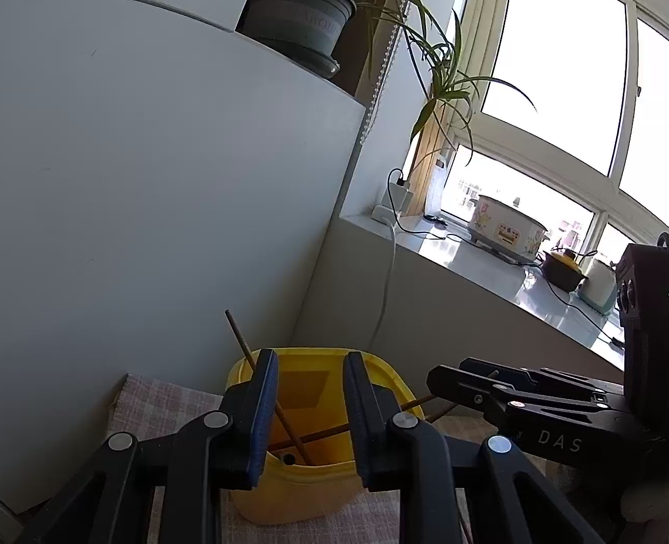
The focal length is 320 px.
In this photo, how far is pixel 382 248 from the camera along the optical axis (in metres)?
0.53

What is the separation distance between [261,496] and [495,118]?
1297 millimetres

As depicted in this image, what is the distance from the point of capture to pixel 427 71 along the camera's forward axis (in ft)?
2.02

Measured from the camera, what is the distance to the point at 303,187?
0.43 m

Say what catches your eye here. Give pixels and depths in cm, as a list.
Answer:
- potted plant [297, 22]: 29.2 cm
- yellow plastic tub [308, 501]: 18.4 cm

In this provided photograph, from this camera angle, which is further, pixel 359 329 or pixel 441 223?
pixel 441 223

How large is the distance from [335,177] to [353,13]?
27.0cm

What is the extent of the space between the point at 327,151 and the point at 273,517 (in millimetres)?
454

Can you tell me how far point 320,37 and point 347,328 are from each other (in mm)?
484

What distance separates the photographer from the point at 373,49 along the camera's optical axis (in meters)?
0.43

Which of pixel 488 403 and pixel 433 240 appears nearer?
pixel 488 403

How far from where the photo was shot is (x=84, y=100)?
0.14m

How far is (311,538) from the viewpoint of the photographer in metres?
0.21

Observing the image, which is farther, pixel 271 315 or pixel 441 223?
pixel 441 223

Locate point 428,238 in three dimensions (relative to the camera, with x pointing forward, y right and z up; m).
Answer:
(0.674, 0.208, 0.074)

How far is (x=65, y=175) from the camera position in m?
0.15

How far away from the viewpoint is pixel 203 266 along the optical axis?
0.33 metres

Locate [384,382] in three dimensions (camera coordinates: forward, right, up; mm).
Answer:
(271, 46, -99)
